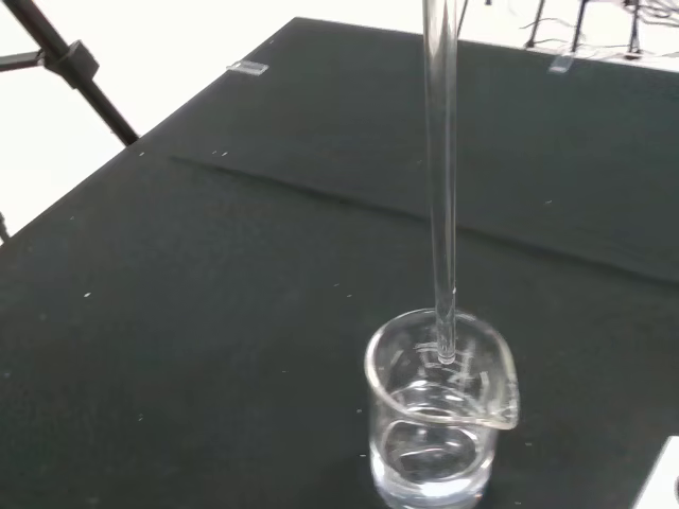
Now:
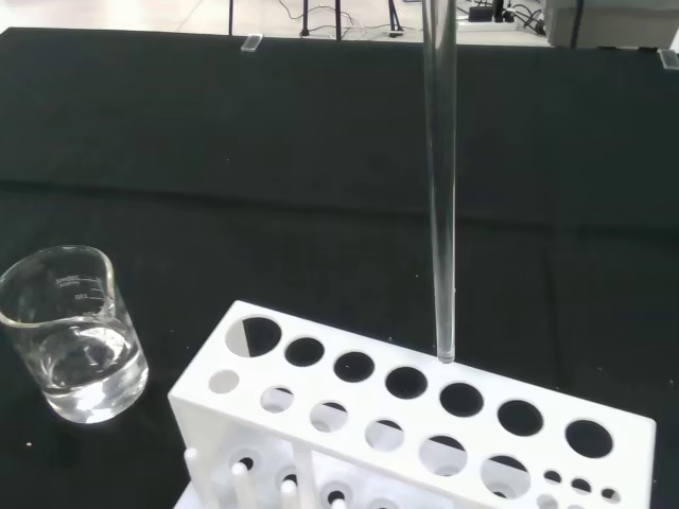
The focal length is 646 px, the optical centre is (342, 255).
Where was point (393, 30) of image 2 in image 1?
[630, 52]
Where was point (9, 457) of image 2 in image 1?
out of view
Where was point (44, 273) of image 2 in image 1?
[409, 333]
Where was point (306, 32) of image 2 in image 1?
[531, 43]
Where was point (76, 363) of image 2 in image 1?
[437, 455]
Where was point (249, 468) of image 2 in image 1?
out of view
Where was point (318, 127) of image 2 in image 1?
[657, 177]
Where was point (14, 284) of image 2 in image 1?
[381, 344]
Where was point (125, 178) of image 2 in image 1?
[431, 206]
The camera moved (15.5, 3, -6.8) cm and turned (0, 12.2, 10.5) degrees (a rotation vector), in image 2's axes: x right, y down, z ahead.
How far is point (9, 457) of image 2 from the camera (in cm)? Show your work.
In image 1: out of view, so can't triangulate
Depth ≈ 40.3 cm
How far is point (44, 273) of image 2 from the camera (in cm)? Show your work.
In image 1: (409, 333)
Lens distortion: small
With the camera's turn undone = (409, 333) rotated by (0, -12.2, -10.5) degrees = (285, 332)
Shift in x = 285 − 44 = 241 px
Pixels from centre = 285 − 342 = -57 px
Depth = (focal length × move right − pixels from centre × move ahead) / shift = (646 × 15.5 − (-57) × (-6.8)) / 241 = (10013 − 387.6) / 241 = 9625.4 / 241 = 39.9 cm
